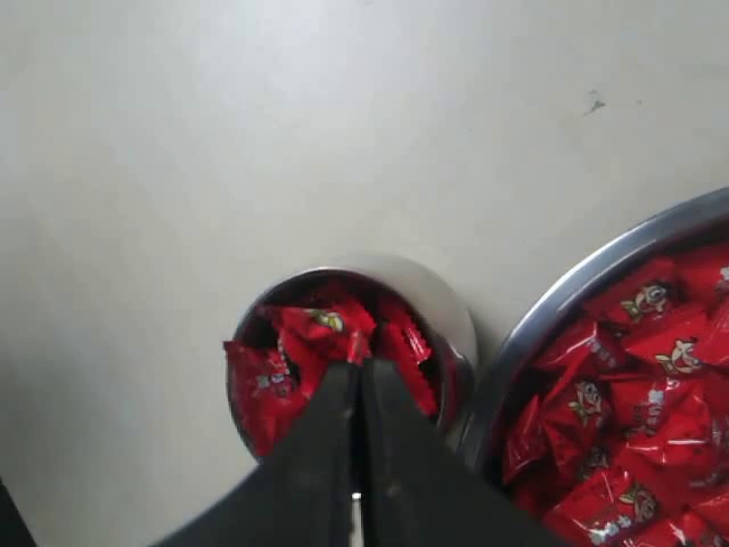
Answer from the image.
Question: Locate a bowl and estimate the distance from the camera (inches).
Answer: <568, 299>, 7.2in

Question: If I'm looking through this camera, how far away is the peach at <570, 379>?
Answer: I'd need a view that shows the peach, and this one doesn't.

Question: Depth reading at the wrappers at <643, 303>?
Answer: Close to 7.4in.

